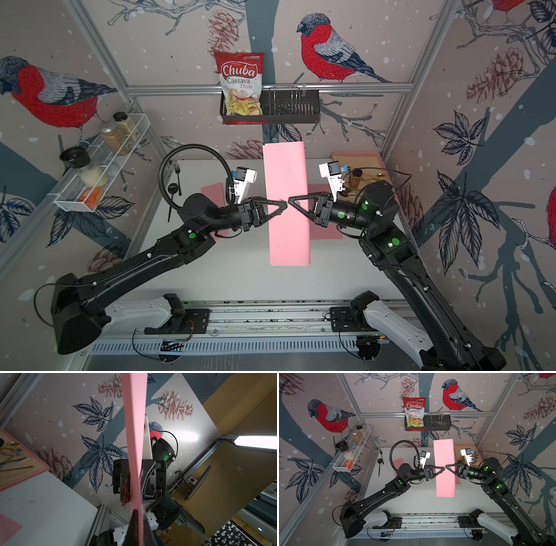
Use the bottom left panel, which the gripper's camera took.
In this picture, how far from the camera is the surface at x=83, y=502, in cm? 58.7 cm
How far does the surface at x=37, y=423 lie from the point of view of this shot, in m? 0.560 m
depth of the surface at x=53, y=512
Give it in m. 0.434 m
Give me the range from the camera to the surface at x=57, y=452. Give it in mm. 603 mm
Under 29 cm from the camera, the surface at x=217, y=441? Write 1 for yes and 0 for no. 0
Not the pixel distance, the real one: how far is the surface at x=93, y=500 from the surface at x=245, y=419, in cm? 128.5 cm
